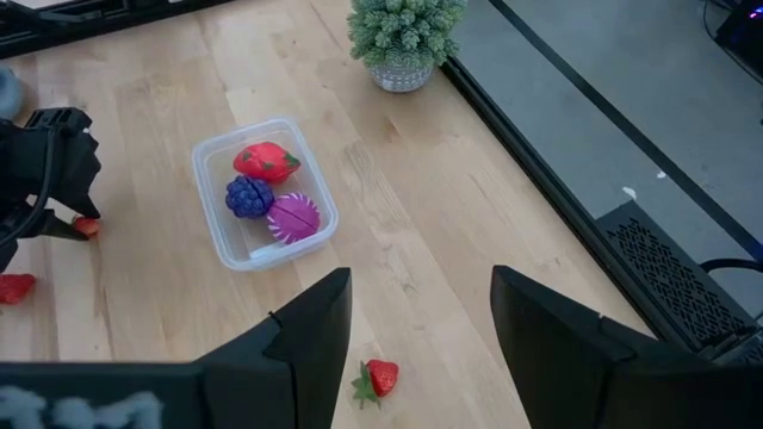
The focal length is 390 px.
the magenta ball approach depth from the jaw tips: 0.27 metres
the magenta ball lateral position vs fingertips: 0.10 metres to the left
